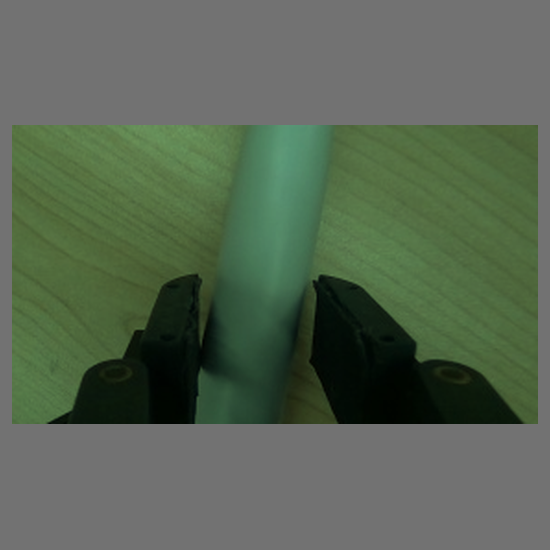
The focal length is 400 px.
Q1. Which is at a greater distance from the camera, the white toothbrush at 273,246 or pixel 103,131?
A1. Pixel 103,131.

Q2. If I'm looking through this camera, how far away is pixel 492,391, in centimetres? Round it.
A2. 7 cm.

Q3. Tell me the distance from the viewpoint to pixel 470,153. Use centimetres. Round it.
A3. 13 cm.

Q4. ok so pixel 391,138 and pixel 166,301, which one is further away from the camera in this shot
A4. Pixel 391,138.

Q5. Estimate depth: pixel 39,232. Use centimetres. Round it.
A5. 11 cm.

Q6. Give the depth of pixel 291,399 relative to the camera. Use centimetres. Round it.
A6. 12 cm.

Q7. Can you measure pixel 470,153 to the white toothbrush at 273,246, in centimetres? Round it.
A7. 7 cm.

